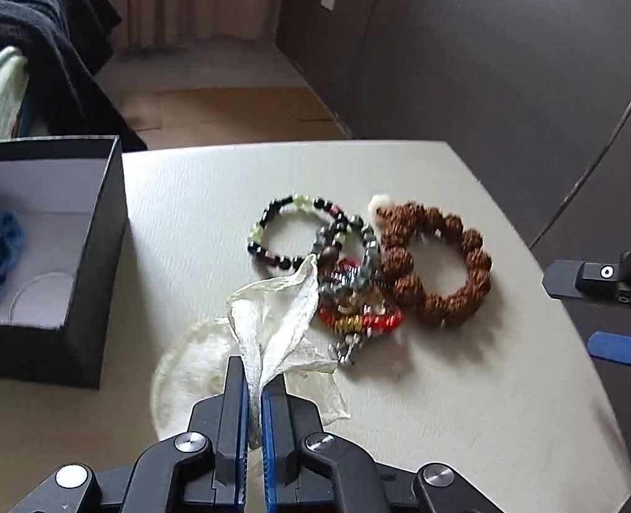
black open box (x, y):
[13, 334]
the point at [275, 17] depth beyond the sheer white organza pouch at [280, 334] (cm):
127.6
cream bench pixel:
[465, 396]
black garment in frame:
1
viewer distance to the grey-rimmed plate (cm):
grey-rimmed plate not visible
